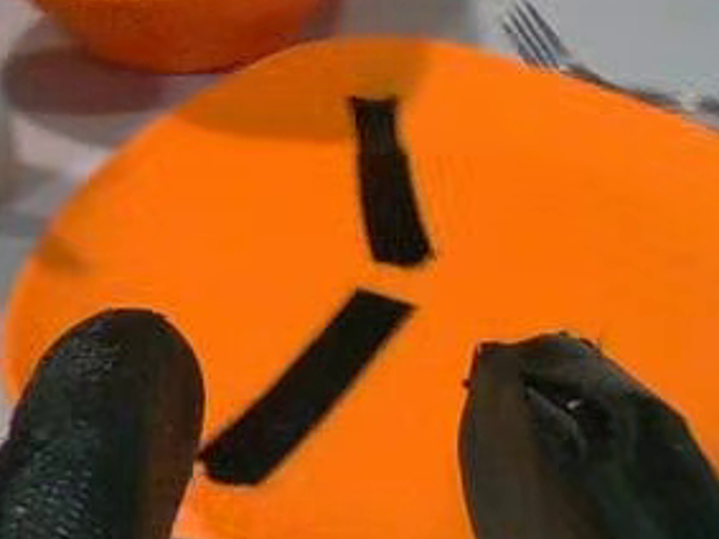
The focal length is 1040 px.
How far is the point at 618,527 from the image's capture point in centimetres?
7.0

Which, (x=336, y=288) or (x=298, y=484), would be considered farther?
(x=336, y=288)

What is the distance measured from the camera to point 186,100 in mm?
389

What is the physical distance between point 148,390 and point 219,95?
0.946 feet

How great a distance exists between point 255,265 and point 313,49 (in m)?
0.11

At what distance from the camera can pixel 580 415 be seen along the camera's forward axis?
80 mm

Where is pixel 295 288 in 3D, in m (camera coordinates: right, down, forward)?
(-0.018, 0.005, 0.291)

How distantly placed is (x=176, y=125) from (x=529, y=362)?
0.27 meters

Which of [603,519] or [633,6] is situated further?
[633,6]

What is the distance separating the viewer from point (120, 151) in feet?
1.08

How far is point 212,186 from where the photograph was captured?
0.33 m

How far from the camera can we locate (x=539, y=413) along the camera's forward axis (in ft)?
0.28

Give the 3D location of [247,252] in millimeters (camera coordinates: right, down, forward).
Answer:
(-33, -5, 303)

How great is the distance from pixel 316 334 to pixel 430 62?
0.14 m

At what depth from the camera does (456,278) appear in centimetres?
29.7

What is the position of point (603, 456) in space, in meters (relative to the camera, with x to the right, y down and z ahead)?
(0.017, 0.013, 0.075)

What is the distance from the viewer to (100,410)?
0.07 metres

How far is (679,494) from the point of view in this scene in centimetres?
7.1

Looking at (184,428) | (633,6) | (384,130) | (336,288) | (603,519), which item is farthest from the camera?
(633,6)

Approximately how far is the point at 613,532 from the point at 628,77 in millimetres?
351

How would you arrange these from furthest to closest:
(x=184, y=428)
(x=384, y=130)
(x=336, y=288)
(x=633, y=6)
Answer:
(x=633, y=6) > (x=384, y=130) > (x=336, y=288) > (x=184, y=428)

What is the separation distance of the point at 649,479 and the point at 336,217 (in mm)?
250

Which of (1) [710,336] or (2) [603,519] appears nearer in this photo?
(2) [603,519]
